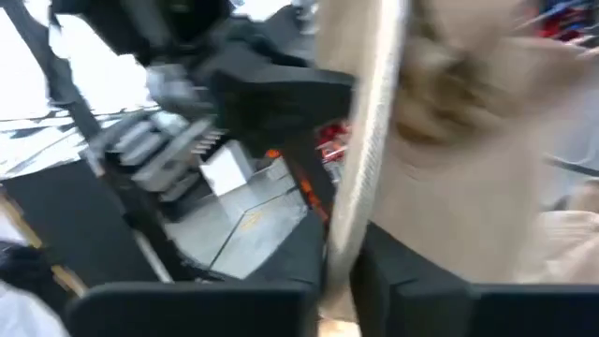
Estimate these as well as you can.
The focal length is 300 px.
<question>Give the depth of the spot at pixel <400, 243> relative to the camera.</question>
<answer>Around 76 mm</answer>
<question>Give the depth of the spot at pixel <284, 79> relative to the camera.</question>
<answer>Around 145 mm</answer>
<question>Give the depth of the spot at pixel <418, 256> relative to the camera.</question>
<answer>Around 69 mm</answer>
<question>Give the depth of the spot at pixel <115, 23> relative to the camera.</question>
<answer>Around 194 mm</answer>
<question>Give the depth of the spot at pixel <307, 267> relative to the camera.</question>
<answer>Around 65 mm</answer>
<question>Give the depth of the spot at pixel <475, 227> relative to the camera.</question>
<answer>Around 147 mm</answer>
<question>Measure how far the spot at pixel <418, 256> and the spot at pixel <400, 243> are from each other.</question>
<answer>Around 7 mm</answer>
